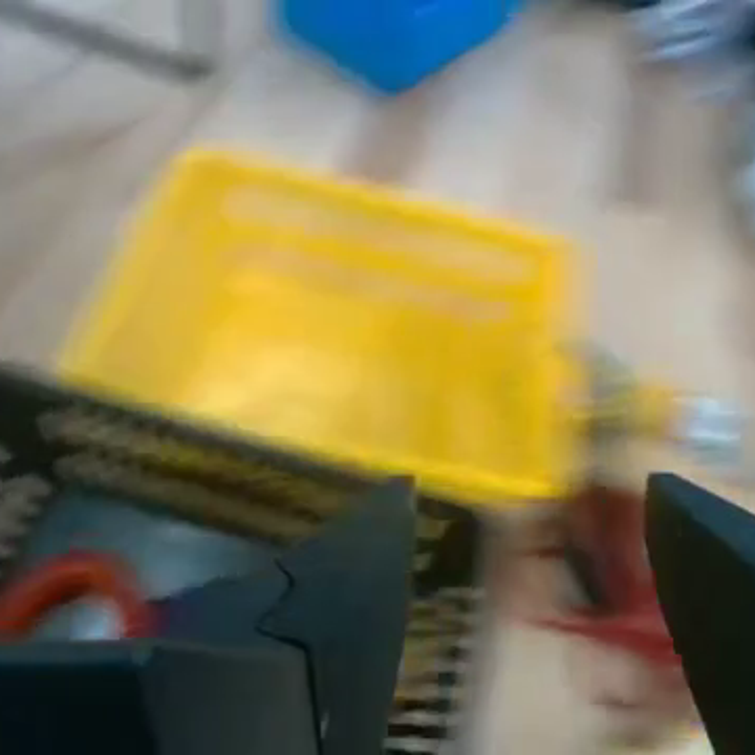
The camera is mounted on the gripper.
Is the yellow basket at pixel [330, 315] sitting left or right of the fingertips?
The yellow basket lies to the gripper's left.

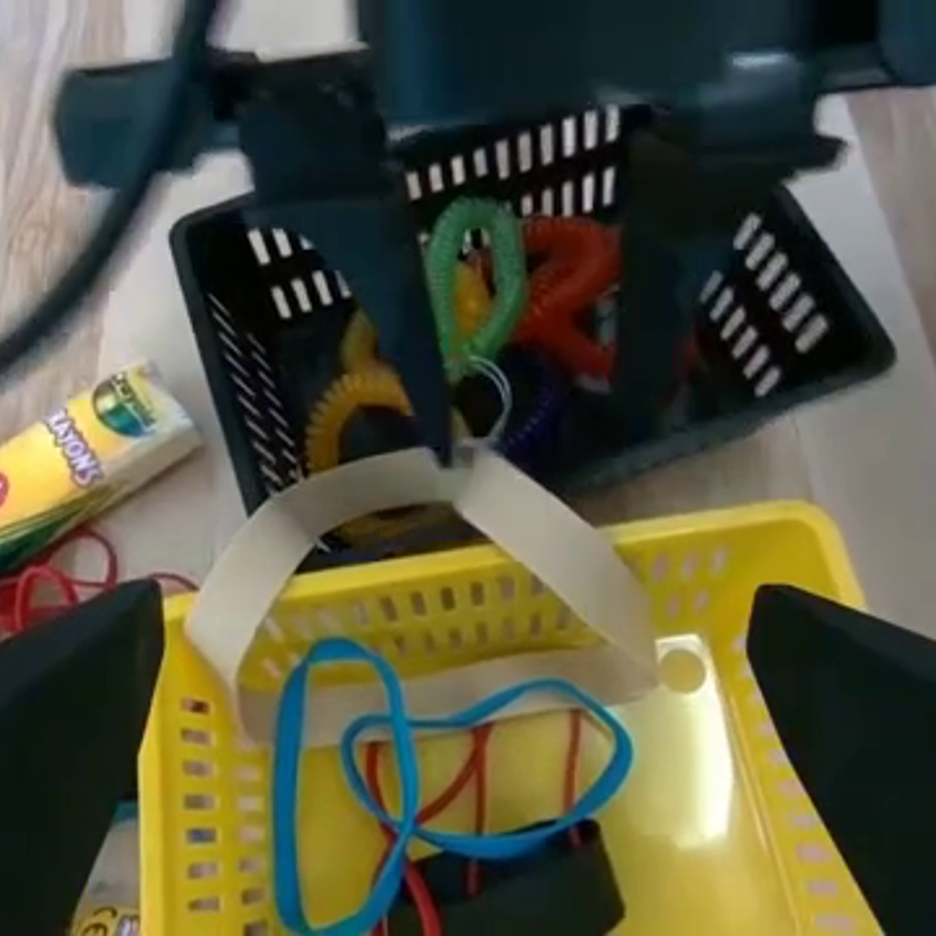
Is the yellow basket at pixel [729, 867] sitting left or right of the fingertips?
The yellow basket lies to the gripper's right.

